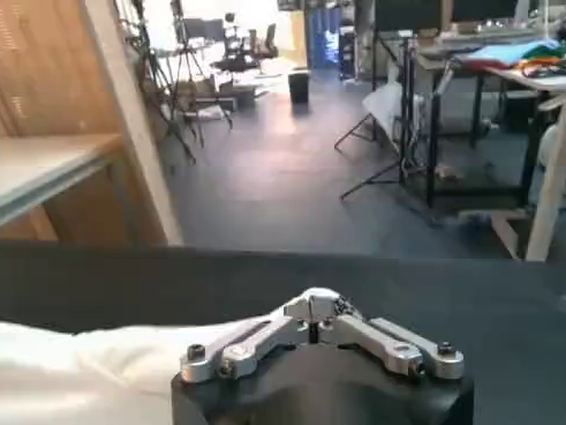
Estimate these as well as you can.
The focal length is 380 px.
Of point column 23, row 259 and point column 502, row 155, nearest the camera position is point column 23, row 259.
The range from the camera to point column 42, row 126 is 1.39 meters.
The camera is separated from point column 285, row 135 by 4.01 meters.
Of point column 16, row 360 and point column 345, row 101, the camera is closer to point column 16, row 360.
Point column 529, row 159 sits 2.06 meters from the camera.
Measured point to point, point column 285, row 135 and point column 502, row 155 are 2.06 meters apart.
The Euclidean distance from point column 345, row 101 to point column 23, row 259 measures 5.10 meters.
